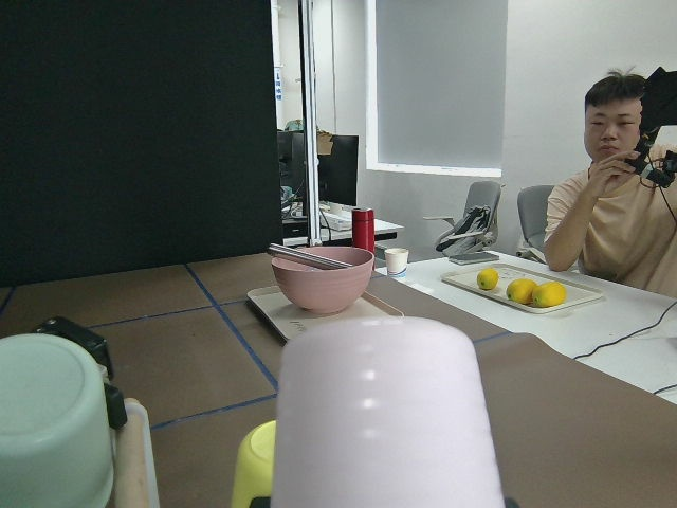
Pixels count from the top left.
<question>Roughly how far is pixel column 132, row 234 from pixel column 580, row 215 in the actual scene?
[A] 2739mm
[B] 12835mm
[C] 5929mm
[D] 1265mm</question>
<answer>[D] 1265mm</answer>
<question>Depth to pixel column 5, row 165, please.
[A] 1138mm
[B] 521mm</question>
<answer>[A] 1138mm</answer>
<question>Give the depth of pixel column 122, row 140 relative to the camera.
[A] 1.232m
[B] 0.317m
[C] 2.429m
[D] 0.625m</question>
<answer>[A] 1.232m</answer>
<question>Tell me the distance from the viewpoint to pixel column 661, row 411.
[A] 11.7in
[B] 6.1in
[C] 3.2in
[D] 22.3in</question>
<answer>[D] 22.3in</answer>
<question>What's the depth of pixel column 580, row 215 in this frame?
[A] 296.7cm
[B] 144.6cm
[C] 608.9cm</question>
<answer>[B] 144.6cm</answer>
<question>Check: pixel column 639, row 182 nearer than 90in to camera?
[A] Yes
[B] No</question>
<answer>[A] Yes</answer>
